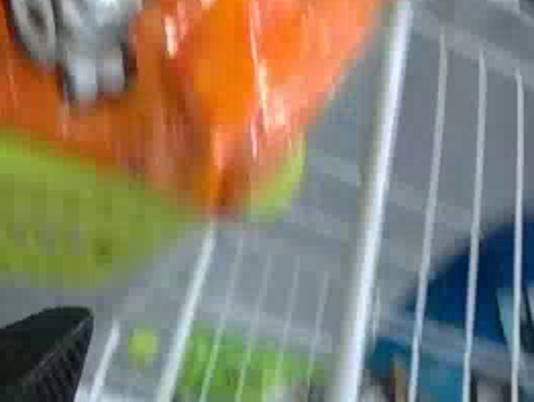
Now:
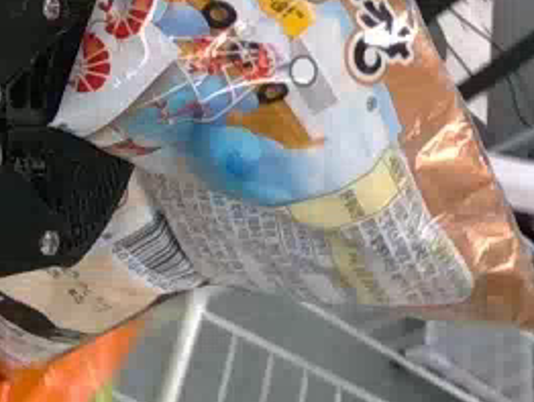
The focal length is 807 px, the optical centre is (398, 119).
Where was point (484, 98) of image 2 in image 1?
out of view
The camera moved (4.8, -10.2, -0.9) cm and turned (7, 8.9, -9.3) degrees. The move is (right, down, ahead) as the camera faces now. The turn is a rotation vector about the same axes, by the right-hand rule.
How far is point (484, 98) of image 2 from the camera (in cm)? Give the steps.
Match in image 1: out of view, so can't triangulate
Depth ≈ 274.1 cm
